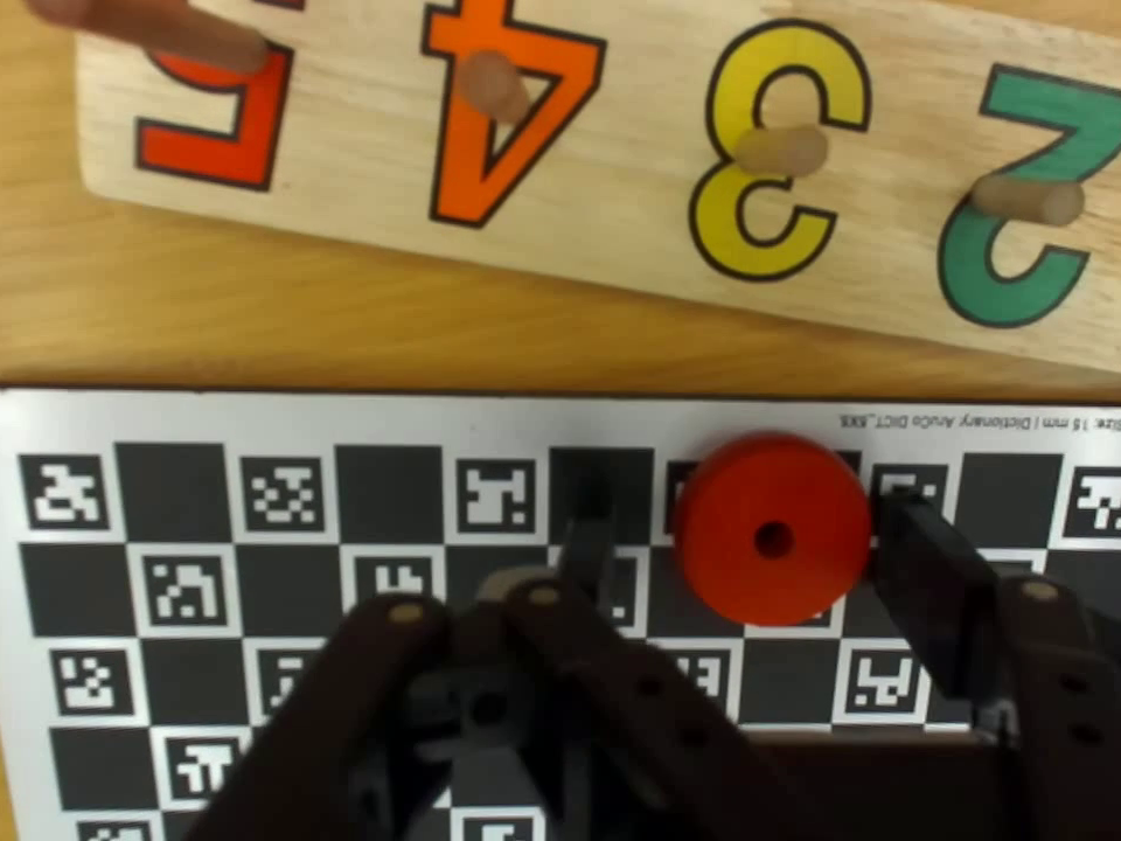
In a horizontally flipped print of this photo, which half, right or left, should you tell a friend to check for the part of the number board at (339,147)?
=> Right.
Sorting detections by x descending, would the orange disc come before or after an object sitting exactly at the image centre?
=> Before.
